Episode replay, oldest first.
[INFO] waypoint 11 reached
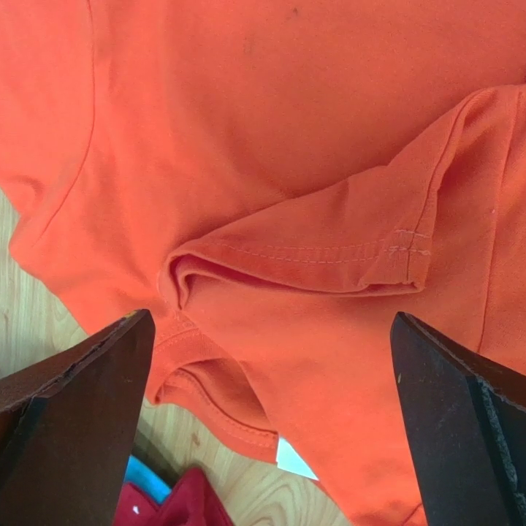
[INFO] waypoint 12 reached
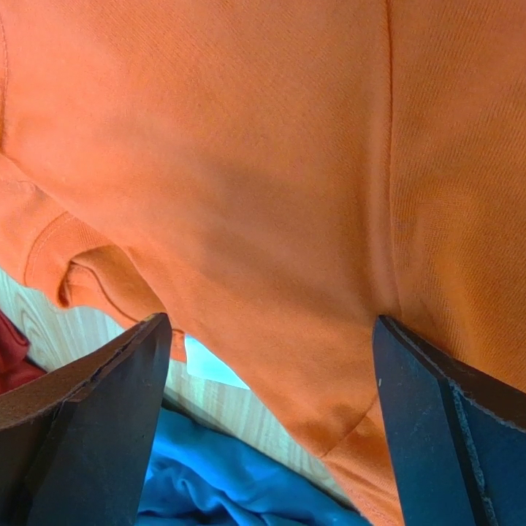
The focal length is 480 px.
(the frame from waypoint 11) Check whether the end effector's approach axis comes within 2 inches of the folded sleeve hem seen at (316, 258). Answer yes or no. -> Yes
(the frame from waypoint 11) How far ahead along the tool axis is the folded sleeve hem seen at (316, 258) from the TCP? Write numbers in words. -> Two inches
